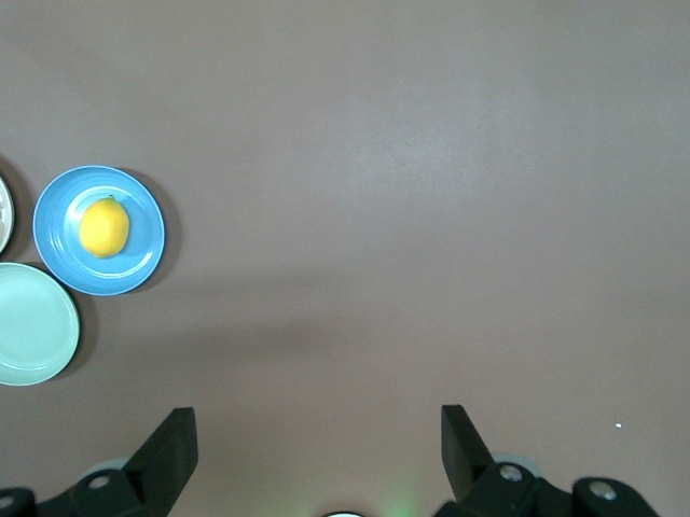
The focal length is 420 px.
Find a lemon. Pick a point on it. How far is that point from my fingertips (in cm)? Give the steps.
Where the fingertips would meet: pixel (320, 412), depth ~ 16.4 cm
Lemon: pixel (104, 228), depth ~ 59.0 cm
Ahead = object depth - fingertip depth = 59.0 - 16.4 = 42.6 cm
Right of the fingertips ~ -33.6 cm
Down from the fingertips ~ -10.4 cm
Distance = sqrt(ahead**2 + right**2 + down**2) = sqrt(42.6**2 + (-33.6)**2 + (-10.4)**2) = 55.2 cm
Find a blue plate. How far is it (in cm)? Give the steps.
Location: (78, 187)
Edges: (33, 229), (164, 229)
Size in pixels = 164 - 33 = 131 px
Actual size ~ 19.5 cm
Depth = focal length * actual size / size in pixels = 420 * 19.5 / 131 = 62.5 cm
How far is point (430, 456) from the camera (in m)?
0.703
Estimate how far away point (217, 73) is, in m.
0.621
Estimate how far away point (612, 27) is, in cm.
61.1
